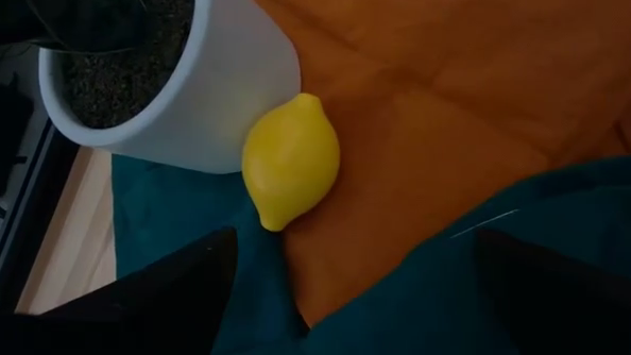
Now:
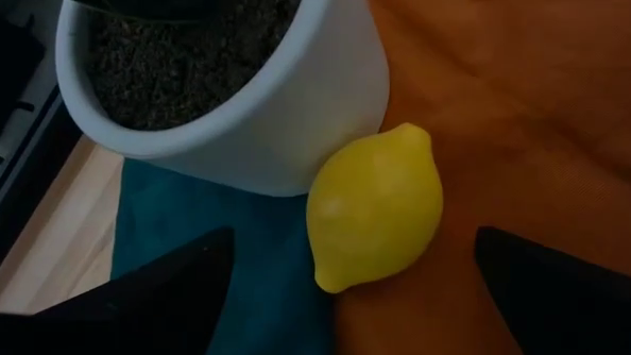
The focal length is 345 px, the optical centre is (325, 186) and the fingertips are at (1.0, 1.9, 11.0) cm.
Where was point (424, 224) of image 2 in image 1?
[326, 163]
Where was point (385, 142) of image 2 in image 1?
[286, 110]
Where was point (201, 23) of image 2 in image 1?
[135, 48]
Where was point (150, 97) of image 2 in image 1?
[110, 105]
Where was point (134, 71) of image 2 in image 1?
[97, 90]
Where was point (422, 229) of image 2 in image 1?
[325, 166]
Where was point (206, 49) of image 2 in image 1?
[142, 65]
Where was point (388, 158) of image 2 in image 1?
[290, 121]
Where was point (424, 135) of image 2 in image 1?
[314, 99]
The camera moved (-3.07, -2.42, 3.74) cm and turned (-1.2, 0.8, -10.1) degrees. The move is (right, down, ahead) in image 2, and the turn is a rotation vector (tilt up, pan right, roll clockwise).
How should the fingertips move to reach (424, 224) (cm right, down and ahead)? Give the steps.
Same point in image 1: (326, 163)
Lens distortion: small
With the camera's turn undone = (326, 163) rotated by (1.2, -0.8, 10.1) degrees = (326, 156)
Disparity in x = 326 - 424 = -98 px
Pixels from centre = 326 - 325 = 1 px
Depth = (focal length * move right - pixels from centre * move ahead) / disparity = (345 * (-3.07) - 1 * 3.74) / (-98) = (-1059.15 - 3.74) / (-98) = -1062.89 / (-98) = 10.8 cm
Right of the camera = (x - centre x) * depth / focal length = (424 - 325) * 10.8 / 345 = 3.1 cm
Down from the camera = (y - centre y) * depth / focal length = (224 - 186) * 10.8 / 345 = 1.2 cm
Offset = (right, down, depth) - fingertips = (3.1, 1.2, 10.8) - (1.0, 1.9, 11.0) = (2.1, -0.7, -0.2) cm
If I closed now, would that point be between the fingertips? maybe
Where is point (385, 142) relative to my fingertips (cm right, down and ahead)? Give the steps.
Same point in image 1: (286, 110)
Lens distortion: small
With the camera's turn undone = (286, 110) rotated by (1.2, -0.8, 10.1) degrees = (296, 96)
Disparity in x = 296 - 385 = -89 px
Pixels from centre = 296 - 325 = -29 px
Depth = (focal length * move right - pixels from centre * move ahead) / disparity = (345 * (-3.07) - (-29) * 3.74) / (-89) = (-1059.15 - (-108.46)) / (-89) = -950.69 / (-89) = 10.7 cm
Right of the camera = (x - centre x) * depth / focal length = (385 - 325) * 10.7 / 345 = 1.9 cm
Down from the camera = (y - centre y) * depth / focal length = (142 - 186) * 10.7 / 345 = -1.4 cm
Offset = (right, down, depth) - fingertips = (1.9, -1.4, 10.7) - (1.0, 1.9, 11.0) = (0.9, -3.3, -0.3) cm
If I closed now, would that point be between the fingertips? no
